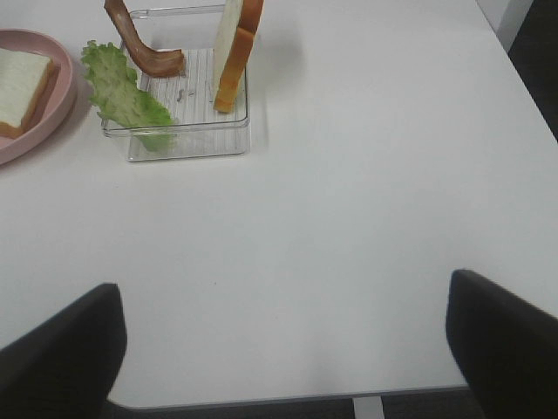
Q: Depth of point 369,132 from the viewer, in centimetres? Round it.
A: 44 cm
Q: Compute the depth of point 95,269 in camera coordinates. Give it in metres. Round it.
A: 0.36 m
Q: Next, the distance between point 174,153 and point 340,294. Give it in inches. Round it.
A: 8 in
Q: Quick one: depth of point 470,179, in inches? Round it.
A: 16 in
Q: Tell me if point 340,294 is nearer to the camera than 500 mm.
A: yes
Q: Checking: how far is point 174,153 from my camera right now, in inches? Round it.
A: 16 in
